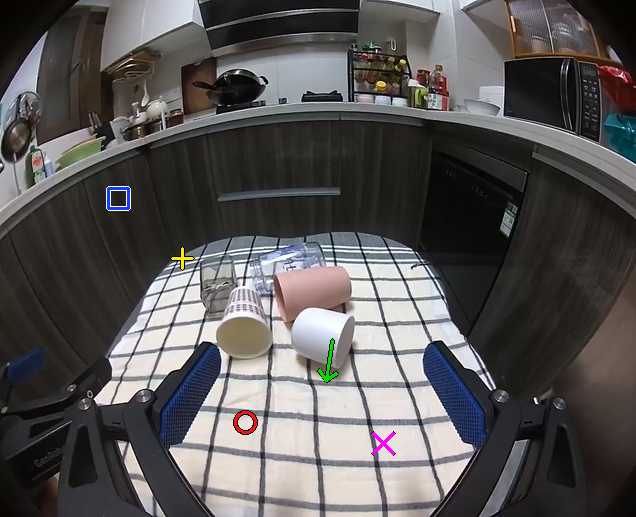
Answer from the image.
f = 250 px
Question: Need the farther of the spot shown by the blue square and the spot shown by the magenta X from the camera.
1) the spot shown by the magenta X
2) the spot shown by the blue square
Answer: 2

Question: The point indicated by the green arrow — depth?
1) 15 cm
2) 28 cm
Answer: 2

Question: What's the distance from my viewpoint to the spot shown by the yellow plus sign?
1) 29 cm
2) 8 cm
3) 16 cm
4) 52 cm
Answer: 4

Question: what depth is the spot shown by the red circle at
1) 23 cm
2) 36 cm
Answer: 1

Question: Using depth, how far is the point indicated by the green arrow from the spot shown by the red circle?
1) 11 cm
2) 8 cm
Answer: 1

